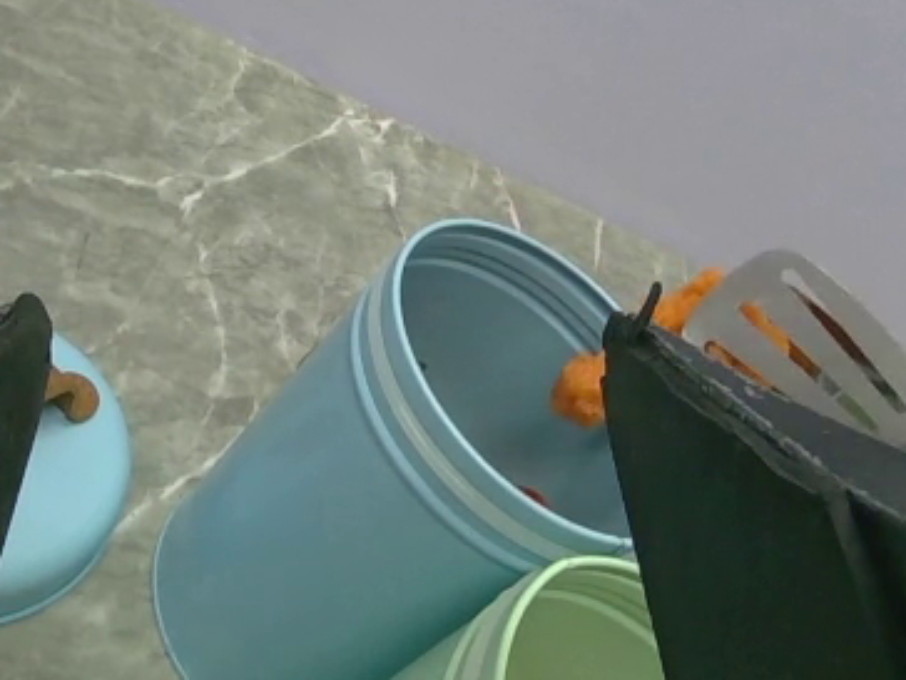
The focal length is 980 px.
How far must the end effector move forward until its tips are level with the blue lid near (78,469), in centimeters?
That'd be 5.8 centimeters.
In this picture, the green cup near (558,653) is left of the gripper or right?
Right.
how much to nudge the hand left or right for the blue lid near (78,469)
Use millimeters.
Estimate: 89 millimeters to the left.
